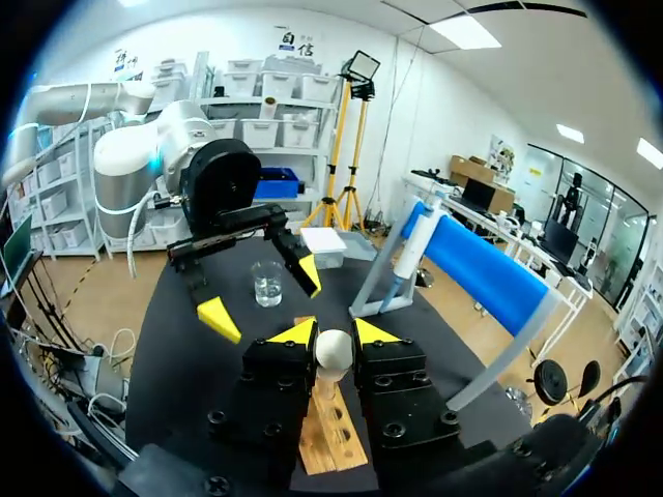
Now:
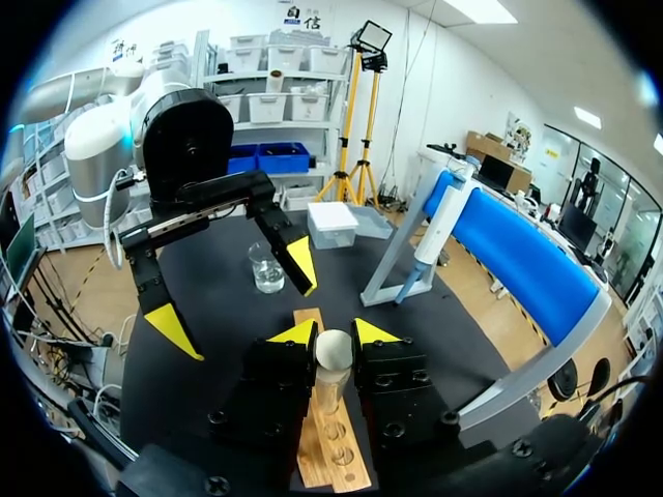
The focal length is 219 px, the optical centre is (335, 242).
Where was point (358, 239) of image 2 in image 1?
[346, 261]
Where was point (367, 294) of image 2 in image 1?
[354, 308]
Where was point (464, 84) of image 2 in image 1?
[449, 109]
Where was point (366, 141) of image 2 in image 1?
[353, 168]
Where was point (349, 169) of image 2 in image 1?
[336, 195]
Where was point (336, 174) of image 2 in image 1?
[323, 200]
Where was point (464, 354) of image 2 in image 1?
[444, 358]
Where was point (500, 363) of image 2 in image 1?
[478, 366]
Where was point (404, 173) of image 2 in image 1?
[389, 198]
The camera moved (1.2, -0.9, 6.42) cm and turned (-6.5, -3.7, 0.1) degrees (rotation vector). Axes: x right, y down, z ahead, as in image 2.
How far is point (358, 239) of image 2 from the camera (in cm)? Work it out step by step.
Same point in image 1: (346, 261)
Lens distortion: small
With the camera's turn undone = (346, 261) rotated by (6.5, 3.7, -0.1) degrees = (360, 236)
Disparity in y = 236 - 239 = -3 px, too small to triangulate
Estimated depth ≈ 59.0 cm
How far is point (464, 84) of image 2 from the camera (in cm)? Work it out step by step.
Same point in image 1: (449, 109)
Lens distortion: too large to triangulate
Estimated depth ≈ 204.6 cm
